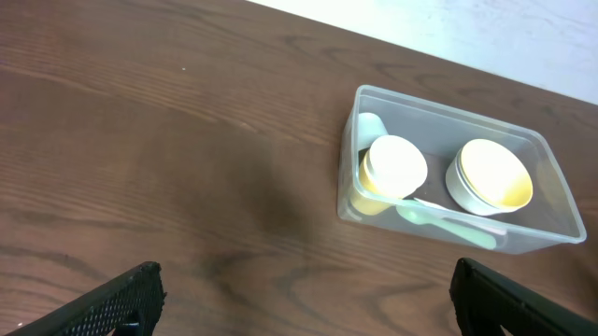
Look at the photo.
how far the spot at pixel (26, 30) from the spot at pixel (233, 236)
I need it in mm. 468
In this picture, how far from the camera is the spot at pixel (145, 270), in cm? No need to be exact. 9
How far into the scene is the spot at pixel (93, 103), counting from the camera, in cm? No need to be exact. 43
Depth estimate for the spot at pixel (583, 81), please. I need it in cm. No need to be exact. 70
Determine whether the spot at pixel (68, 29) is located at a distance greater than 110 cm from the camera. No.
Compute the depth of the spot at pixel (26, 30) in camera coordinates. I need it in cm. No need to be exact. 47
